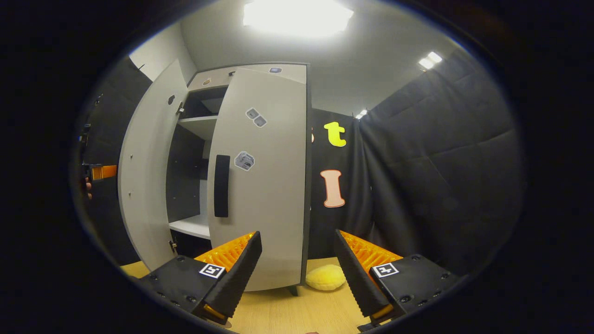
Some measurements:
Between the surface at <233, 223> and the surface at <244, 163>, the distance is 16.4 cm.
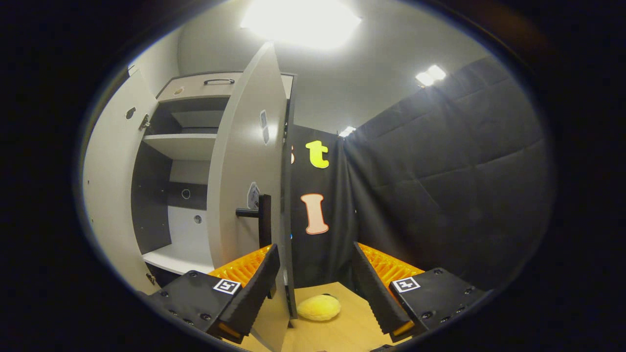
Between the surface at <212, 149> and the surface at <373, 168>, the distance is 90.6 cm.
